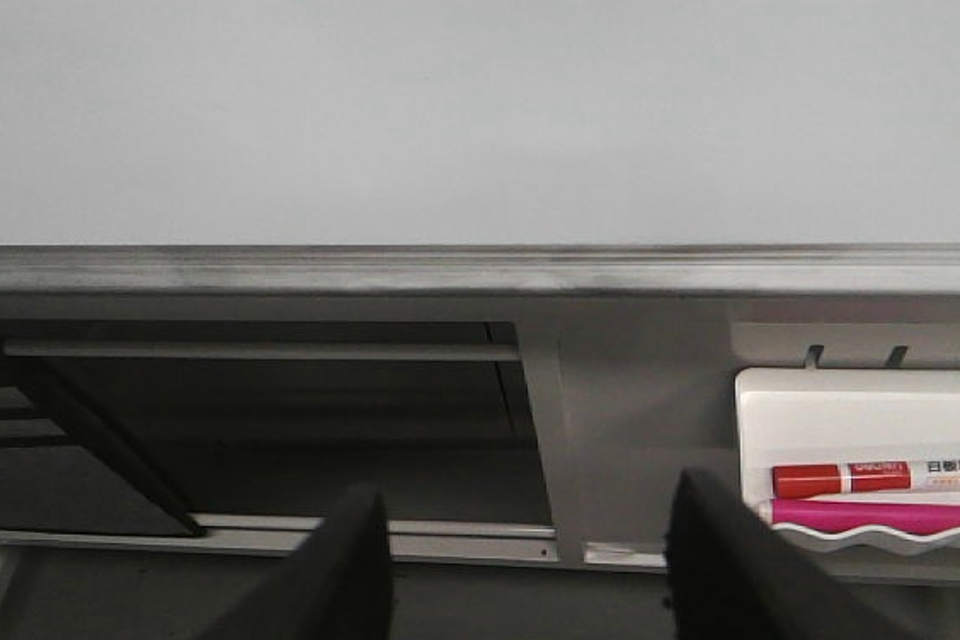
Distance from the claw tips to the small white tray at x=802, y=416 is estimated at 34 cm.
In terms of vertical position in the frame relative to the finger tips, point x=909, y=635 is further down.
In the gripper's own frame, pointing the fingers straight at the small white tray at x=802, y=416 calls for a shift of 14 cm right and 13 cm down.
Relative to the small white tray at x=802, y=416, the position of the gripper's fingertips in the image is lower.
